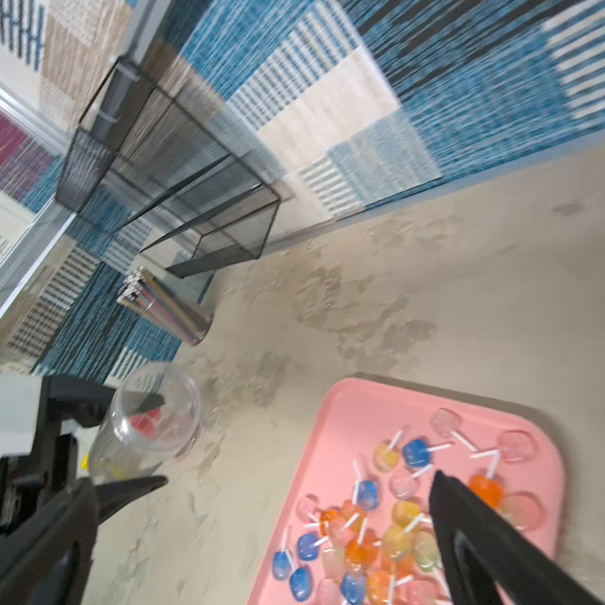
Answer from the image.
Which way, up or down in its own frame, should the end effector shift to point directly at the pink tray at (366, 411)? Down
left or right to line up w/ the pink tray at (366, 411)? Right
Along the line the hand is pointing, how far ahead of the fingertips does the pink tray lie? 22.0 cm
